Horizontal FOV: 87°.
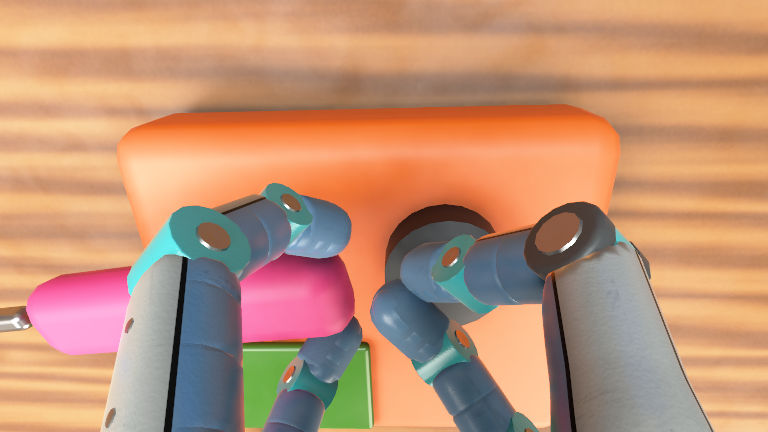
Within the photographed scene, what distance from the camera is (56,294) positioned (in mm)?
127

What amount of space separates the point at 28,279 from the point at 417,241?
26.8cm

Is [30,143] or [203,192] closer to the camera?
[203,192]

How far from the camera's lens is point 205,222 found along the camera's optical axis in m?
0.069

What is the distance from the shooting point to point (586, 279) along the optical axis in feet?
0.192

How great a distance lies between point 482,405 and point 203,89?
197mm

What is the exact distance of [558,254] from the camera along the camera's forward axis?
66 mm

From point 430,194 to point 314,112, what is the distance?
69mm

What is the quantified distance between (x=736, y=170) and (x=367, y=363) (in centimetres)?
22.2

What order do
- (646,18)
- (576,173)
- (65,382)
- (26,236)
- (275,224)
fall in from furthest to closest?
(65,382), (26,236), (646,18), (576,173), (275,224)

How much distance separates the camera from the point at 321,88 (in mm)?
208

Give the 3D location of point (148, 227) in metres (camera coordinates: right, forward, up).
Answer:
(-0.107, 0.183, -0.005)

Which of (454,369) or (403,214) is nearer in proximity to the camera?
(454,369)

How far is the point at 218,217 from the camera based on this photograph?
0.073 meters

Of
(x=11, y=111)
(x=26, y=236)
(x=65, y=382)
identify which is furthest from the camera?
(x=65, y=382)

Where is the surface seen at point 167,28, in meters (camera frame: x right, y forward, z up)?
(-0.106, 0.199, 0.092)

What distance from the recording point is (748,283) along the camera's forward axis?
24.6cm

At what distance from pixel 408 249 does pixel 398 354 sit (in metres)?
0.074

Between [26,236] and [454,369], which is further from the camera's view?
[26,236]

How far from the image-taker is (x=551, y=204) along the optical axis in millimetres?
171

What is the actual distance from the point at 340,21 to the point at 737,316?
0.298 m

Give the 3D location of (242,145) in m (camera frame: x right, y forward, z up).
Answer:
(-0.058, 0.167, 0.029)

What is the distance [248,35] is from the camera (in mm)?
199
